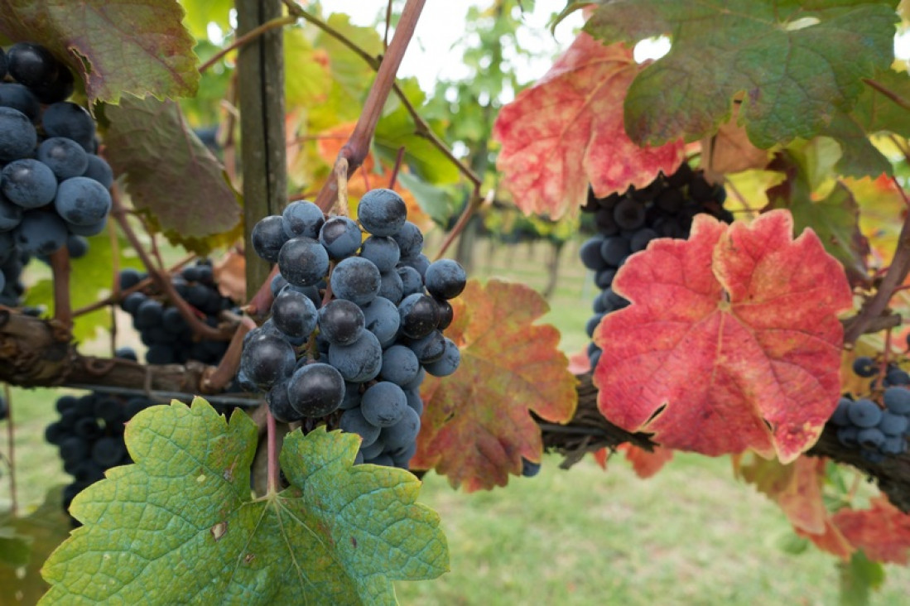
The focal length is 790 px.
the red grape leaf at column 725, row 339 → the grape bunch at column 352, row 323 length (cm) ... 16
the grape bunch at column 352, row 323 span across (cm) ... 6
width of the red grape leaf at column 725, row 339 in scene (cm) ... 10
lens-to-grape bunch at column 352, row 323 distance (cm) ... 19
front-most of the red grape leaf at column 725, row 339, the green grape leaf at column 238, row 529 ... green grape leaf
distance the single round grape at column 82, row 201 to the dark purple grape at column 315, row 389 (cm) ... 11
